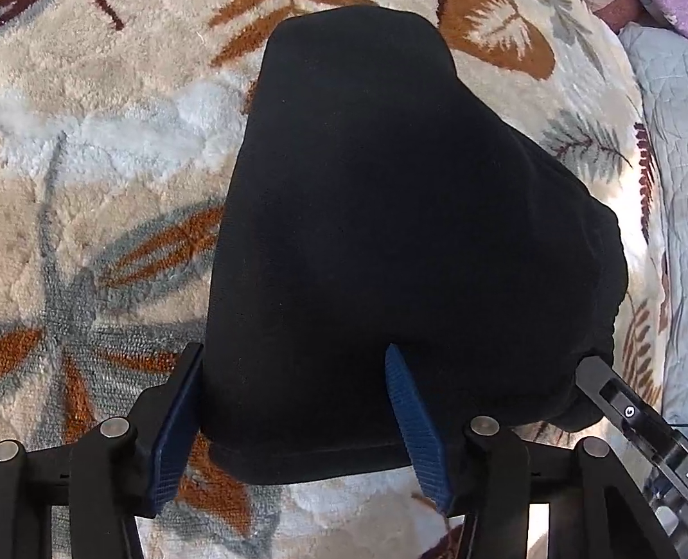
Going straight from pixel (3,384) to the cream leaf-patterned blanket at (3,168) covers 2.9 inches.
For pixel (577,368) versus the cream leaf-patterned blanket at (3,168), closer to the camera is the cream leaf-patterned blanket at (3,168).
Pixel (183,155) lies at roughly 5.1 inches from the camera.
The camera sees the black pants at (382,220) at a depth of 4.7 inches.
Pixel (168,241) sits 5.0 inches from the camera.
The depth of pixel (370,71) is 4.8 inches.
